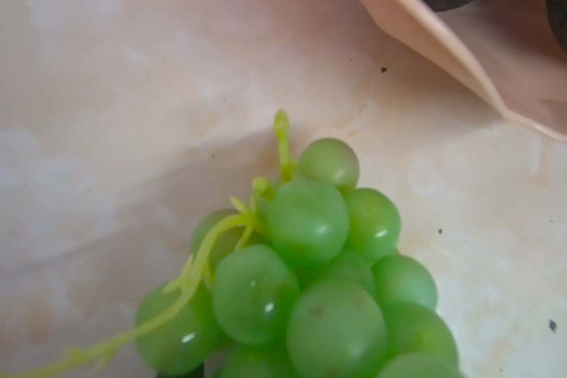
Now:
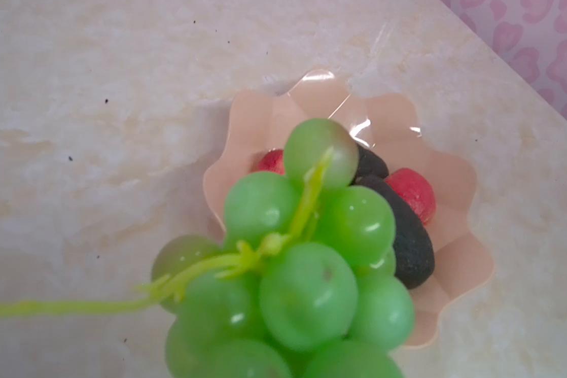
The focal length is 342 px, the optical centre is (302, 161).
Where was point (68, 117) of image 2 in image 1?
out of view
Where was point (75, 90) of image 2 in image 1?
out of view
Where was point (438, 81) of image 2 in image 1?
out of view
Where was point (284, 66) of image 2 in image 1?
out of view
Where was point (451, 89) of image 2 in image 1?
out of view
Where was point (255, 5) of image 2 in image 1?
out of view
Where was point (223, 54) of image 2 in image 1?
out of view
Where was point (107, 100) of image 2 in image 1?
out of view
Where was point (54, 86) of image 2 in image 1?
out of view
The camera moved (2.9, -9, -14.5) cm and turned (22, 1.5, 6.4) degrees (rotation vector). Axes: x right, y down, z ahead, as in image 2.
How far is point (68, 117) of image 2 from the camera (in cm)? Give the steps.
In image 1: out of view, so can't triangulate
Depth ≈ 33.1 cm
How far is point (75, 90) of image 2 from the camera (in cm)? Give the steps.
In image 1: out of view, so can't triangulate
Depth ≈ 35.2 cm
